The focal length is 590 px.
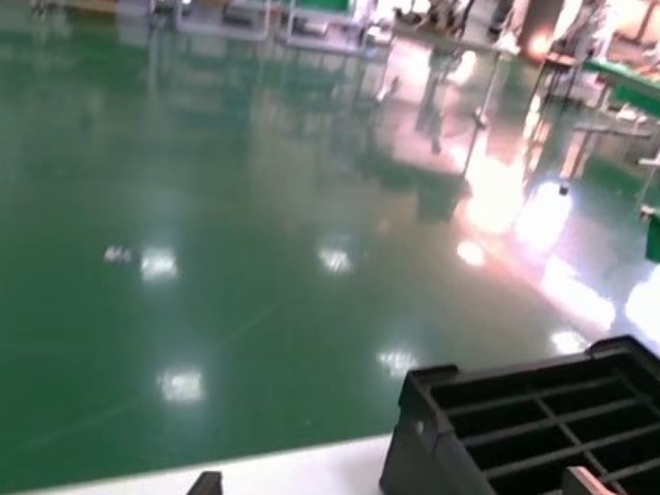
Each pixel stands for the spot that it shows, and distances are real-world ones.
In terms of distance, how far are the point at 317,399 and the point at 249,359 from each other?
0.921ft

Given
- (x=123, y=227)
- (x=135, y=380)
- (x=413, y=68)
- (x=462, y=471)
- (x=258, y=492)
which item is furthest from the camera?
(x=413, y=68)

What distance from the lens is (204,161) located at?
3.391 m

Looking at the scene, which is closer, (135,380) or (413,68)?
(135,380)

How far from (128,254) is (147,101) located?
1.991 metres

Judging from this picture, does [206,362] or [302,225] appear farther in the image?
[302,225]

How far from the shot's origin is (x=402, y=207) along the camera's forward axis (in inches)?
131.26

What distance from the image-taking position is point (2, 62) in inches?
165.82

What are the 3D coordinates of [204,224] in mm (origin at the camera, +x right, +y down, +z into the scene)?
(-575, -107, 2775)

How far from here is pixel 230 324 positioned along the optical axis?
2173 mm

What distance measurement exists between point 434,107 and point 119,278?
3.798 metres

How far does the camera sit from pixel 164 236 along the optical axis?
2.615 meters

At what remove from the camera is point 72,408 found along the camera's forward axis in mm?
1717

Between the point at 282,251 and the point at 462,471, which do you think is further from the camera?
the point at 282,251

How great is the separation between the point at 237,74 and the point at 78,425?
3935 millimetres

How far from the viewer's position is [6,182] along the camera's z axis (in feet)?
9.140

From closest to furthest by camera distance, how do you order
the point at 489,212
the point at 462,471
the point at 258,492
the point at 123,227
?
the point at 462,471 → the point at 258,492 → the point at 123,227 → the point at 489,212

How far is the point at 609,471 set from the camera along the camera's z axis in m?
0.570

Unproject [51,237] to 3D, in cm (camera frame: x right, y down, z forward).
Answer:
(-112.1, -3.9, 245.8)

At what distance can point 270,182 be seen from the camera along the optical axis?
3300 mm

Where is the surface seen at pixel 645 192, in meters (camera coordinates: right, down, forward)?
(2.459, -0.428, 4.403)

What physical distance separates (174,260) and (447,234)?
1430 millimetres

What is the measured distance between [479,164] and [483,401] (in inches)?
150.66
